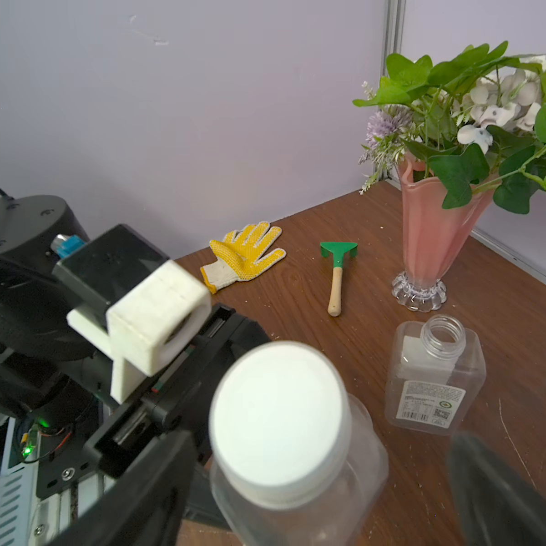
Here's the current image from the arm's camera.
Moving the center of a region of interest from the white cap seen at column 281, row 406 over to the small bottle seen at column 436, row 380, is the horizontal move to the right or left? right
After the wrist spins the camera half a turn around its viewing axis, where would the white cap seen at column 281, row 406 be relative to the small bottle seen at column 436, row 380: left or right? right
